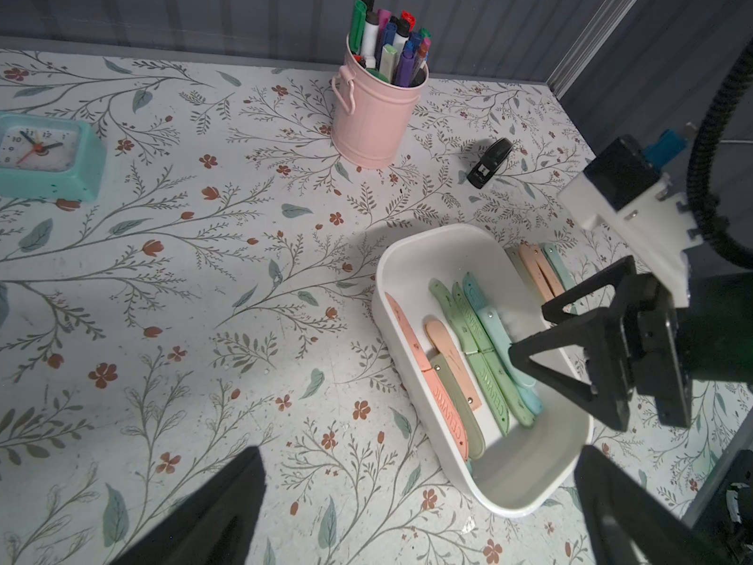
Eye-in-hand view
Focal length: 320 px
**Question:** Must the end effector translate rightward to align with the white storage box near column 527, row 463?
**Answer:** yep

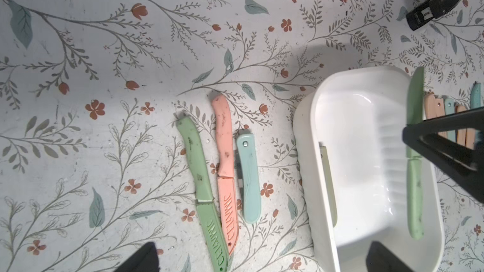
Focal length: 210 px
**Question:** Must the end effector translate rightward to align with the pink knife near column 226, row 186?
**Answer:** nope

